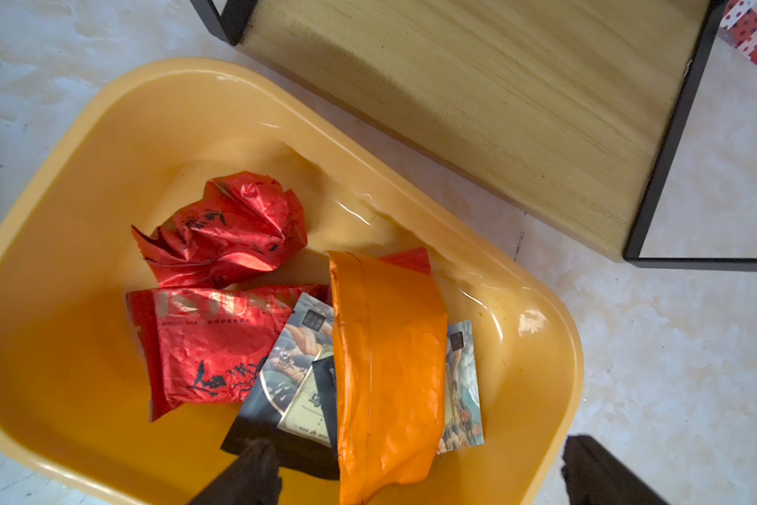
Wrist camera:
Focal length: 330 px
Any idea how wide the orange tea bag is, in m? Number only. 0.056
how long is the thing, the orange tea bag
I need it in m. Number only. 0.115
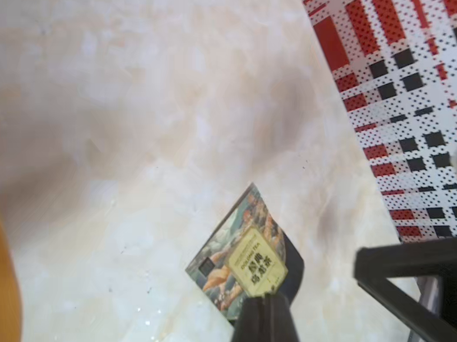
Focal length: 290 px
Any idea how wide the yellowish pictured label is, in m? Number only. 0.039
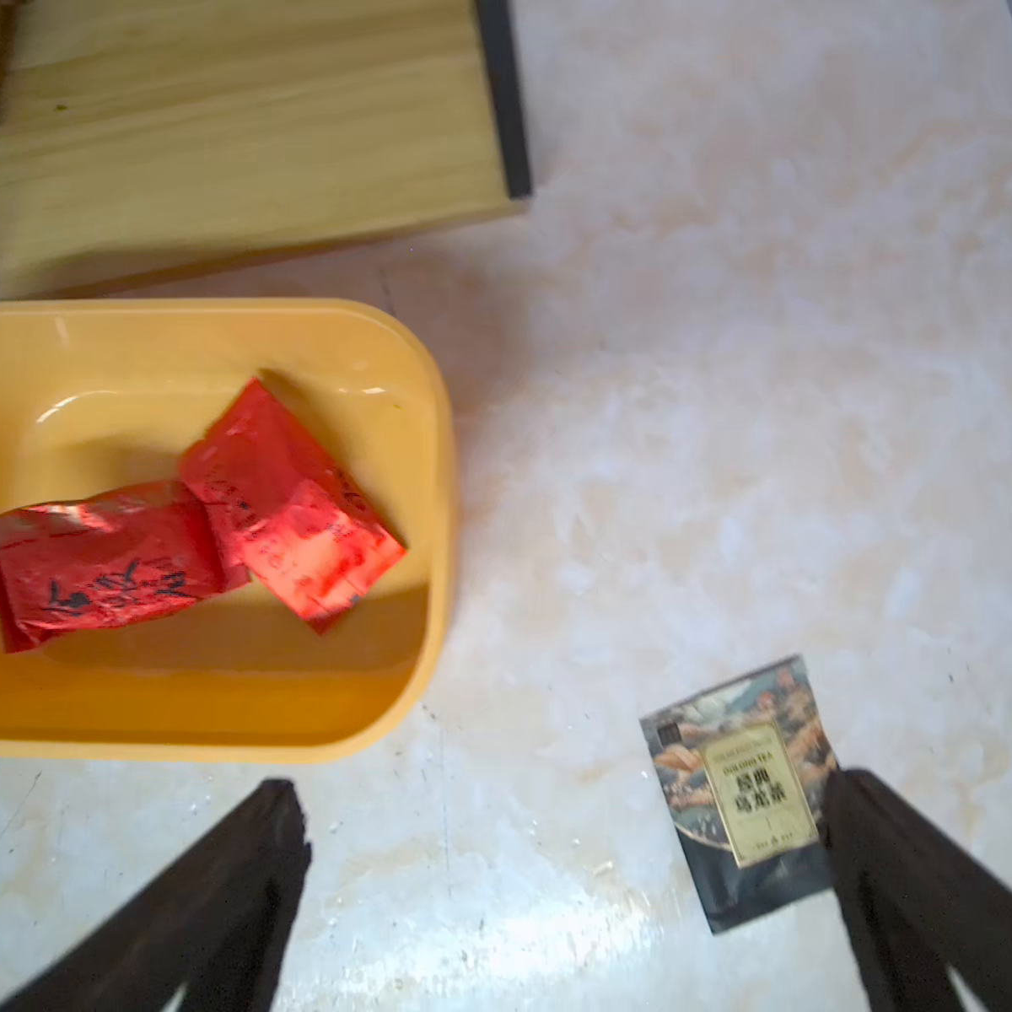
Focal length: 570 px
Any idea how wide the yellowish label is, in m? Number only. 0.039
